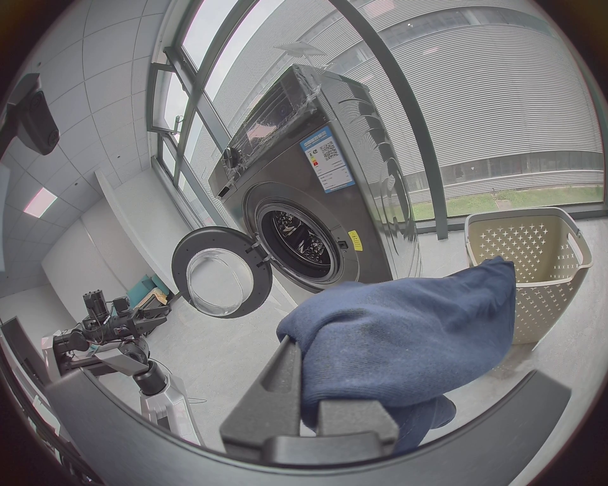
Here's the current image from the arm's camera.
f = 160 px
Q1. Next: the point at (200, 145) or the point at (318, 113), which is closer to the camera? Tell me briefly.
A1. It looks like the point at (318, 113) is nearer.

Q2. Compare the depth of the point at (237, 310) and the point at (310, 91). Which is farther? Tell me briefly.
A2. The point at (237, 310), it's more distant.

Q3. How far from the point at (387, 222) is the point at (184, 166)? Round it. Tell me briefly.
A3. 326 cm or so.

